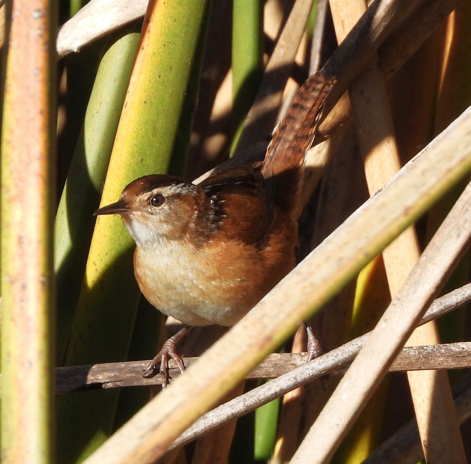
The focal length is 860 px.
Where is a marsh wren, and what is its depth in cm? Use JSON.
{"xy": [221, 228], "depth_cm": 28.1}
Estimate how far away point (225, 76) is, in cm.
32.4
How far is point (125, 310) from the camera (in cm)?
24.8
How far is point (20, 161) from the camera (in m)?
0.183
